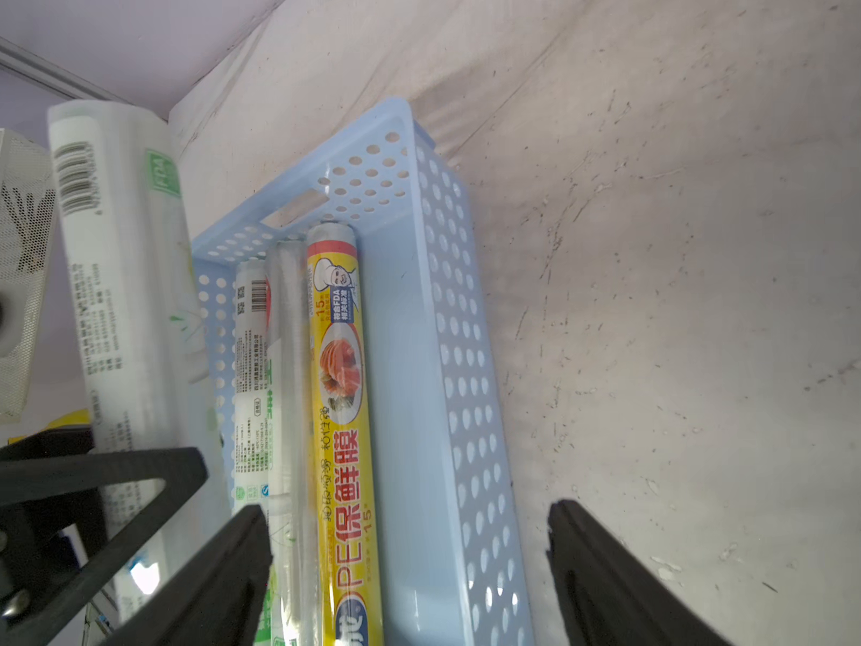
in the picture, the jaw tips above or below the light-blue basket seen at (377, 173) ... Below.
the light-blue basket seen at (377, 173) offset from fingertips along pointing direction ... 0.191 m.
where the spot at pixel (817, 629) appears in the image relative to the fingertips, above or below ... Below.
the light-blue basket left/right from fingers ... Left: 0.021 m.
